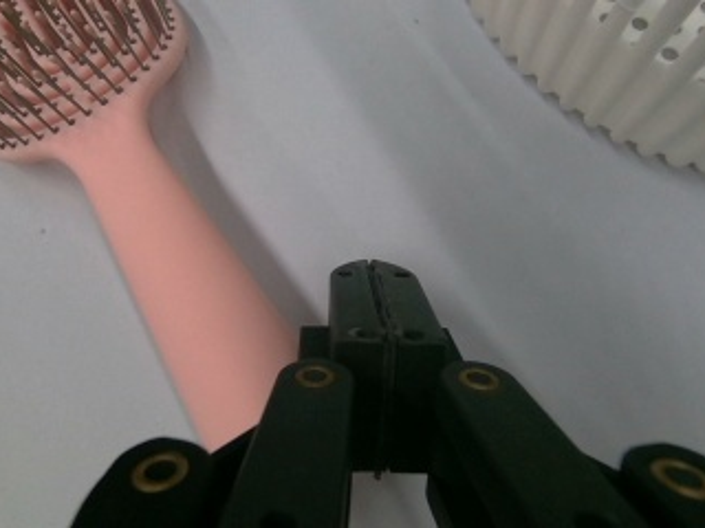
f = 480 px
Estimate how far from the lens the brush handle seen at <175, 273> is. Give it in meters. roughly 0.100 m
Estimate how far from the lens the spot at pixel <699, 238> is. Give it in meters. roughly 0.122 m
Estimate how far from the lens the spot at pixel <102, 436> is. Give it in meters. roughly 0.114 m
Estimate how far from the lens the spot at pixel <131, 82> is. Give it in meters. roughly 0.123 m
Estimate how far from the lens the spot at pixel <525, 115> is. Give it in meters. roughly 0.134 m
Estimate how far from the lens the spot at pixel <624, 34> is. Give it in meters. roughly 0.100 m
